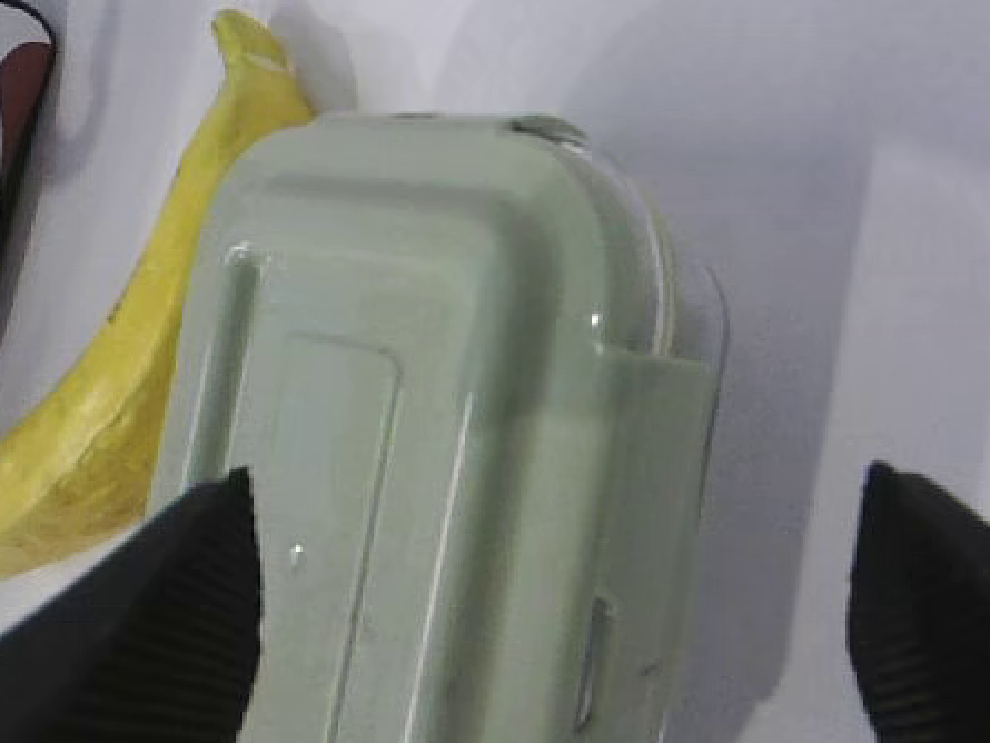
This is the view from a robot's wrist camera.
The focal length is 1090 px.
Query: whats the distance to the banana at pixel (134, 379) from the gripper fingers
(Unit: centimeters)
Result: 16.5cm.
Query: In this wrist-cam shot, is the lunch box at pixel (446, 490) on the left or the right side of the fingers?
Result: Left.
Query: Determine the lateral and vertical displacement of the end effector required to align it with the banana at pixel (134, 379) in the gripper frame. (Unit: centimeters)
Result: 9.4cm to the left and 4.5cm down.
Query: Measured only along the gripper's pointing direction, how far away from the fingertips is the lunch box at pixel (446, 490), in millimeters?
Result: 30mm.
